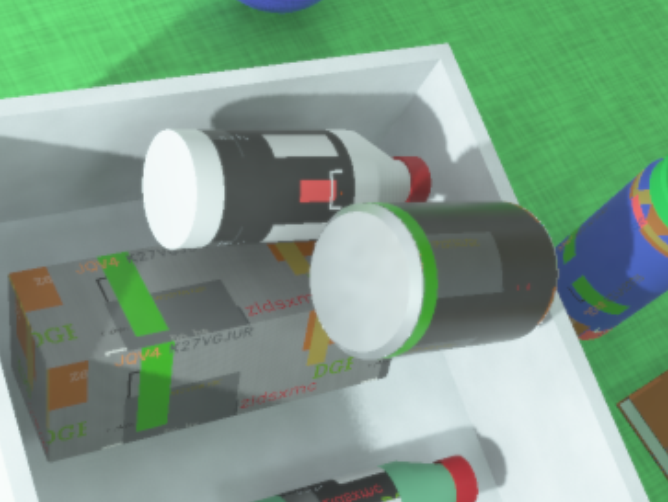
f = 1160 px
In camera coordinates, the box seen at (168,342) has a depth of five hundred sixty-two millimetres.
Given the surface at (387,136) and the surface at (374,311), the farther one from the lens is the surface at (387,136).
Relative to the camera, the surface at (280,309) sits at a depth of five hundred ninety-three millimetres.
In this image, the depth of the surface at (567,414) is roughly six hundred sixteen millimetres.
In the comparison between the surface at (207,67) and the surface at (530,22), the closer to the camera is the surface at (207,67).
